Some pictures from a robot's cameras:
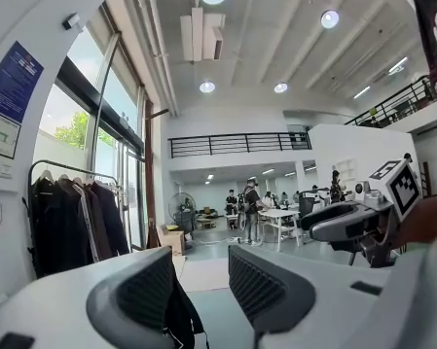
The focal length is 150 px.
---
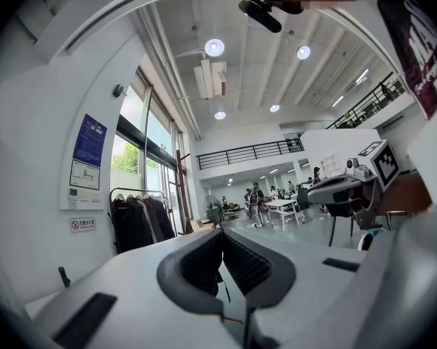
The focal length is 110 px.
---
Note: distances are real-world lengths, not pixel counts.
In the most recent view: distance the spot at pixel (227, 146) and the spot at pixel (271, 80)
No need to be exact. 4.0 metres
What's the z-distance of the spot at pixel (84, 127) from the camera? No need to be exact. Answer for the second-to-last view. 1.3 metres
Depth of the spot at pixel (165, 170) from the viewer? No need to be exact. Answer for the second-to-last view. 4.6 metres
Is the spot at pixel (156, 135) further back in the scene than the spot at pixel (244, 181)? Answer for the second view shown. no
